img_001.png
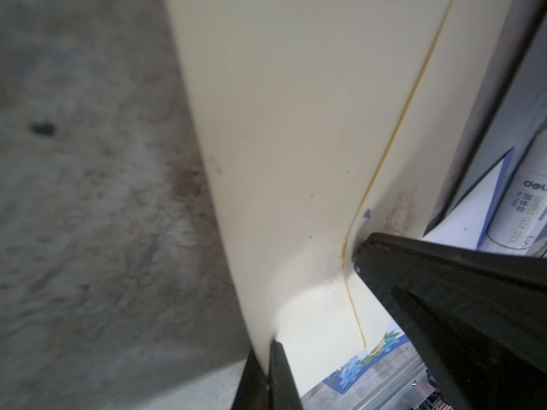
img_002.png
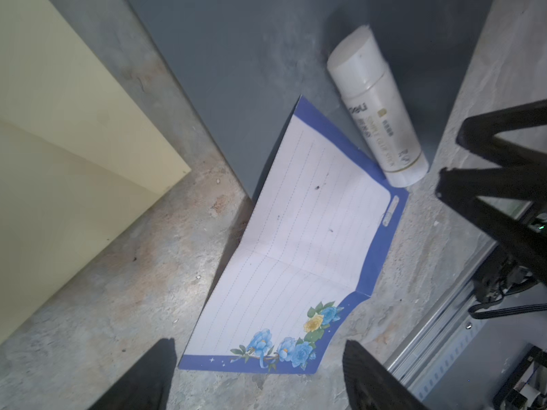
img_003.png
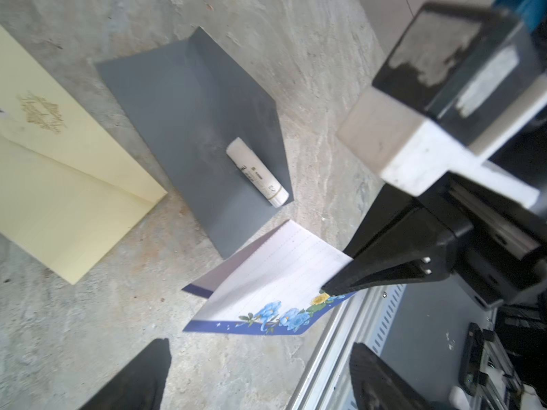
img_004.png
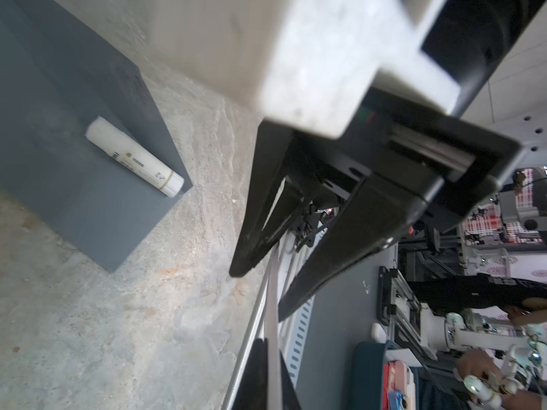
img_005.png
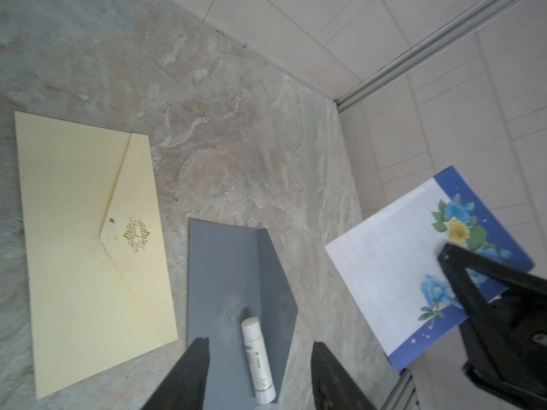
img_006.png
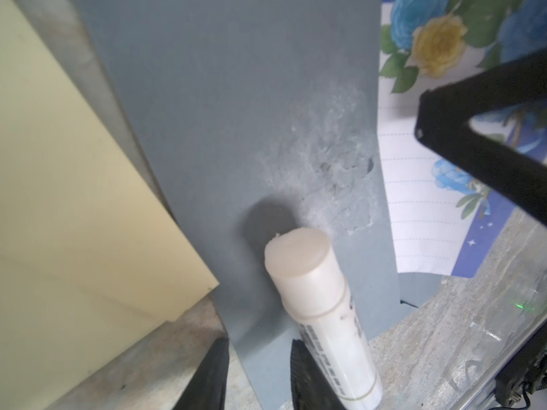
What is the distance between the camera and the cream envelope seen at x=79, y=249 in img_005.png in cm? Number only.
19.6
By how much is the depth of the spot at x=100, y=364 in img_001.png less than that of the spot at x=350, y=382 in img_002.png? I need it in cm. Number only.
3.3
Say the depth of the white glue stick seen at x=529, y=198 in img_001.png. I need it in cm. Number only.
15.8
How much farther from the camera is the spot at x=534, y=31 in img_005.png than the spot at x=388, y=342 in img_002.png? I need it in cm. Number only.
24.6
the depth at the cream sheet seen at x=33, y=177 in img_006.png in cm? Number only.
5.3
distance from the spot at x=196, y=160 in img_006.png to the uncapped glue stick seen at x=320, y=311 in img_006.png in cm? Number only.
6.0
